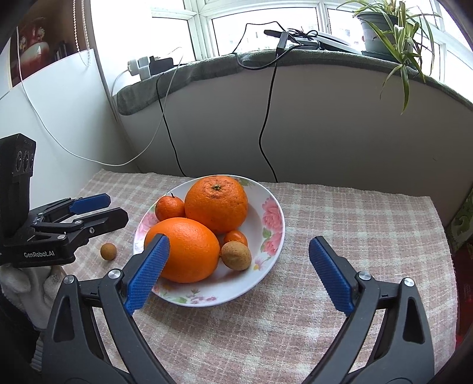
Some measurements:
Q1. Quick check: width of the small brown round fruit near (235, 255)?
[A] 0.9 cm
[B] 4.9 cm
[C] 1.6 cm
[D] 2.8 cm
A1. [D] 2.8 cm

Q2. The glossy floral plate or the small brown round fruit near (235, 255): which one is farther away from the camera?
[A] the glossy floral plate
[B] the small brown round fruit
A2. [A] the glossy floral plate

Q3. For the log: distance between the glossy floral plate near (263, 228) and the small brown round fruit near (235, 255)?
[A] 2.4 cm
[B] 5.2 cm
A3. [B] 5.2 cm

